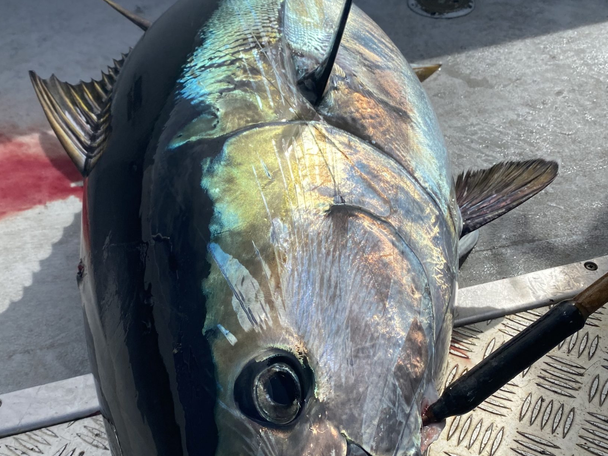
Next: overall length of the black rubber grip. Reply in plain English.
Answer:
It's 0.138 m long.
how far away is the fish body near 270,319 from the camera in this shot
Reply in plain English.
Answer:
Around 0.685 m.
